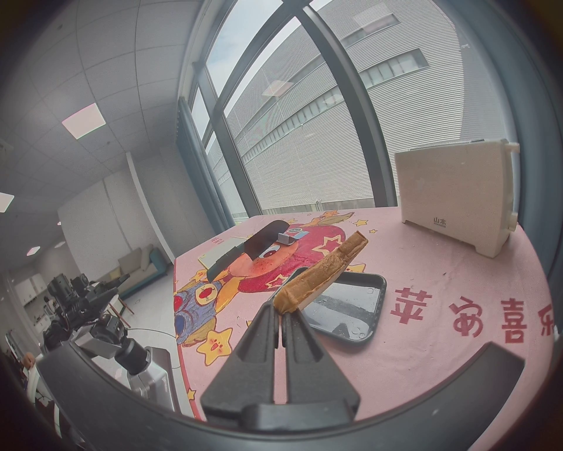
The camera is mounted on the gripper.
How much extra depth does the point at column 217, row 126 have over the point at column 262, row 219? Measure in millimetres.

639 mm

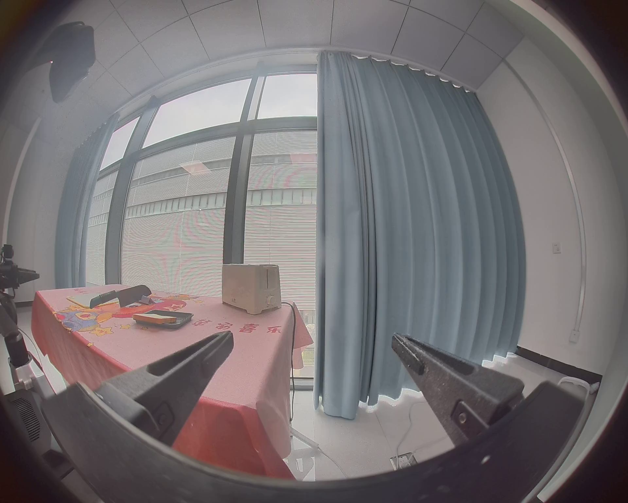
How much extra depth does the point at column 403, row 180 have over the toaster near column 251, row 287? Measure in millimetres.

370 mm

